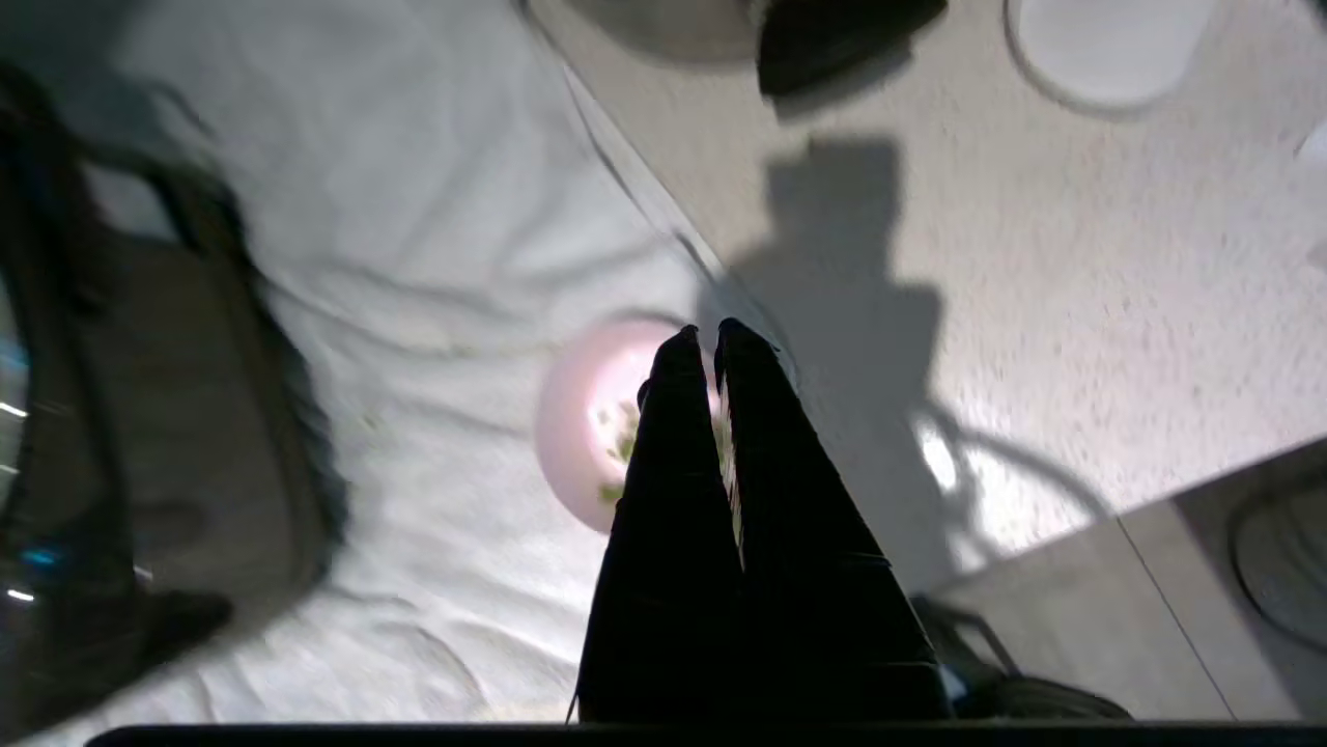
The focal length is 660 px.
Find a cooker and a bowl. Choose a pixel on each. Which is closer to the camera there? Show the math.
Cooker: at (157, 415), depth ≈ 34.9 cm
Bowl: at (575, 415), depth ≈ 40.4 cm
Comparison: 34.9 < 40.4
Closer to the camera: cooker
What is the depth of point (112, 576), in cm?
30.9
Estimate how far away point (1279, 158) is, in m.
0.301
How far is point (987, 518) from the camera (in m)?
0.344
